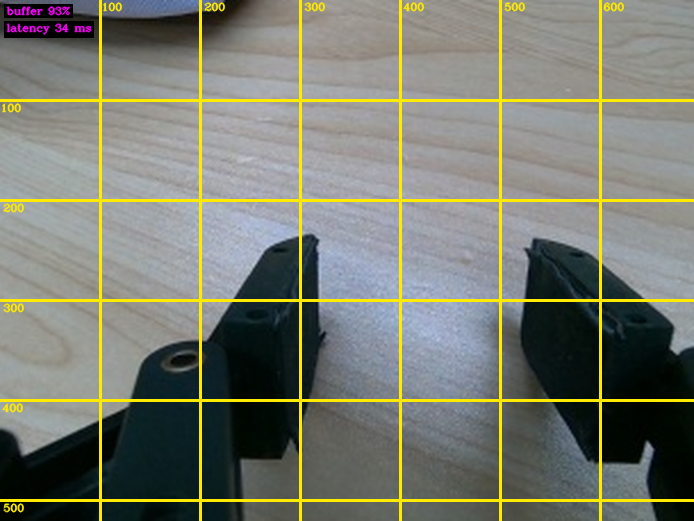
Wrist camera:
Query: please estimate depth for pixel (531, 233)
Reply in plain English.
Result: It's 12.0 cm away.
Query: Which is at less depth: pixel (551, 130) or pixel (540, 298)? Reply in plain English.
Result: Pretty sure it's pixel (540, 298).
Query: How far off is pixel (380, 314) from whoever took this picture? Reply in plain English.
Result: Depth: 11.1 cm.
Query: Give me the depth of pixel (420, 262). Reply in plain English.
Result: It's about 11.7 cm away.
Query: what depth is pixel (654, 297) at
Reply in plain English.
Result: 10.9 cm, roughly.
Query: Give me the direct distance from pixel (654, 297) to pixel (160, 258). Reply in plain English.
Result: Estimated: 11.7 cm.
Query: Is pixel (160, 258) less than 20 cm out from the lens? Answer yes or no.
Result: yes
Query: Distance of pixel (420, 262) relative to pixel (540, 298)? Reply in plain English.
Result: 3.6 cm or so.
